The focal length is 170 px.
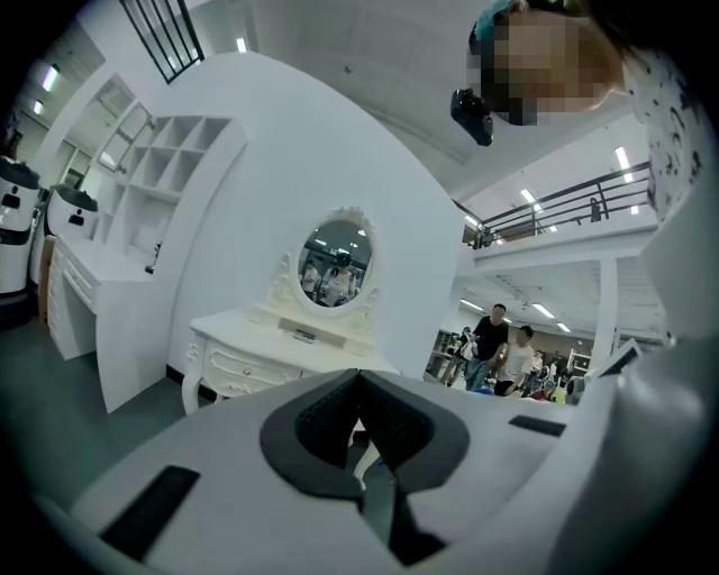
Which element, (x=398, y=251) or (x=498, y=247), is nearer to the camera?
(x=398, y=251)

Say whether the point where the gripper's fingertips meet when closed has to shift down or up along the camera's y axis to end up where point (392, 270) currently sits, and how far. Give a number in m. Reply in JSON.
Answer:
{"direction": "up", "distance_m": 0.169}

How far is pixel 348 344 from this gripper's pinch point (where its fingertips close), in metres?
0.830

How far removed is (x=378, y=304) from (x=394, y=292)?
14.2 cm

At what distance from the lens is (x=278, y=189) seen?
0.935 m

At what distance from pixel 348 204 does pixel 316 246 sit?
0.341 m

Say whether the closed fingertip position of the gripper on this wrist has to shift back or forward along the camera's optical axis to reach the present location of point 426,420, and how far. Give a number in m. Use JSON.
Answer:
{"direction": "back", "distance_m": 0.054}

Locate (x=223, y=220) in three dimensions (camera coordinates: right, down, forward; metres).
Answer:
(-0.844, -0.426, 0.869)

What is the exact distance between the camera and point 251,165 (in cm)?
89.3

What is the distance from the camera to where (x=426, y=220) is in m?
1.154

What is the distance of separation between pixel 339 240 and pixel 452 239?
0.894 meters

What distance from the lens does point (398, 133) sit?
138.45 inches

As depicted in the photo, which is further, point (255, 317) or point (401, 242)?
point (401, 242)

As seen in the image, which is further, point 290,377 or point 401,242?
point 401,242

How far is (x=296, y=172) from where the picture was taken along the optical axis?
953 millimetres

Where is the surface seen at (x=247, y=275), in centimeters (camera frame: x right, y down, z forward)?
(-64.9, -7.3, 91.1)

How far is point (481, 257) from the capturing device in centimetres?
294.3

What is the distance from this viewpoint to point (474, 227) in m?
3.330

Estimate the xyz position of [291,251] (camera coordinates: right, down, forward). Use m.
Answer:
(-0.378, -0.215, 0.937)

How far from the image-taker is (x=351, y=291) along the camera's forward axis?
41.11 inches

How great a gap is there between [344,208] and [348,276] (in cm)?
42.5

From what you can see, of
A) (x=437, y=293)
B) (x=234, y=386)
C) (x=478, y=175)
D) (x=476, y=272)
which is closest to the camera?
(x=234, y=386)

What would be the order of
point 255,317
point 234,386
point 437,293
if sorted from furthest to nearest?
point 437,293 → point 255,317 → point 234,386

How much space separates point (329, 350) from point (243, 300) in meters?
0.601

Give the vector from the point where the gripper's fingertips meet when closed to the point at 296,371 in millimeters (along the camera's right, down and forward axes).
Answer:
(-237, 262, 474)

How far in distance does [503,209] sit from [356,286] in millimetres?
5729

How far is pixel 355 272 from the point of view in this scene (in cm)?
105.4
